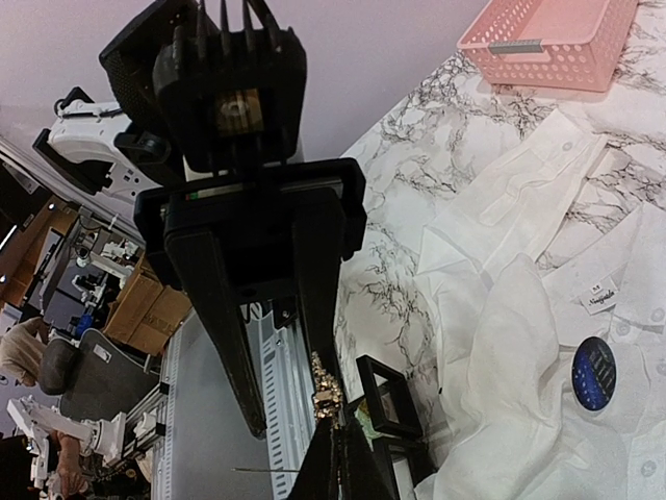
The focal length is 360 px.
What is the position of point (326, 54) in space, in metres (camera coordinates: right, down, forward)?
(-0.015, -0.343, 0.567)

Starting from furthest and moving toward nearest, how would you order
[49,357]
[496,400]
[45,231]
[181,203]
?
[45,231] > [49,357] > [496,400] > [181,203]

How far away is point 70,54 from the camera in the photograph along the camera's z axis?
17.49 inches

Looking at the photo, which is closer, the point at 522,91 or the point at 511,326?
the point at 511,326

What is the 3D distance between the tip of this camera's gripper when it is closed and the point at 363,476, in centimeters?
2.9

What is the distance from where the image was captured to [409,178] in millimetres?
492

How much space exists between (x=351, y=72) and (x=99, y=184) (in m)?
0.46

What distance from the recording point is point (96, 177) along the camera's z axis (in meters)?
0.38

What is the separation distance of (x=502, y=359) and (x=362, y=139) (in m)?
0.54

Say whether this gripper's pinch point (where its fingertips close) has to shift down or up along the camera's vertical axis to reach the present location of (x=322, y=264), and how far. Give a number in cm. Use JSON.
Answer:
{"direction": "up", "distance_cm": 4.7}

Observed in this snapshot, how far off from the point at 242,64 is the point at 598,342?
22.2 centimetres

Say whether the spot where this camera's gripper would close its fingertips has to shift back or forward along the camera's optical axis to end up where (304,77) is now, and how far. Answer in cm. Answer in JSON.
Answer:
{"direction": "back", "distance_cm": 1.7}

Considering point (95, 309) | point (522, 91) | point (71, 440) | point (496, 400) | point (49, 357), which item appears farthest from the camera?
point (95, 309)

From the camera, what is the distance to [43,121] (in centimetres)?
49.3

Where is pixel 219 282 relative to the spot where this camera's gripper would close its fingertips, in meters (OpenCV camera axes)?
(-0.041, -0.041, 0.026)

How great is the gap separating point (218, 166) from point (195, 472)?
0.64 meters

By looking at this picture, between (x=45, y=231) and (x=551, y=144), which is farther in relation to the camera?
(x=45, y=231)

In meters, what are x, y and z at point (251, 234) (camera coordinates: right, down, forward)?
(-0.032, -0.005, 0.135)

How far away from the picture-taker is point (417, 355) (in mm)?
340

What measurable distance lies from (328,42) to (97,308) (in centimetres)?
342.4

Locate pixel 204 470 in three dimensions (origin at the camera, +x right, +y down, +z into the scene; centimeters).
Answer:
(-22.7, 38.6, 50.7)

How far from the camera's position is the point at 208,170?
10.4 cm

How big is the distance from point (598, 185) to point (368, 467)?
0.34 metres

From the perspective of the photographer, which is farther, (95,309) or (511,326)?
(95,309)

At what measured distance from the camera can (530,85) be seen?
395 mm

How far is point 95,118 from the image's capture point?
0.27 m

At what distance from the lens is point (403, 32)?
56.8cm
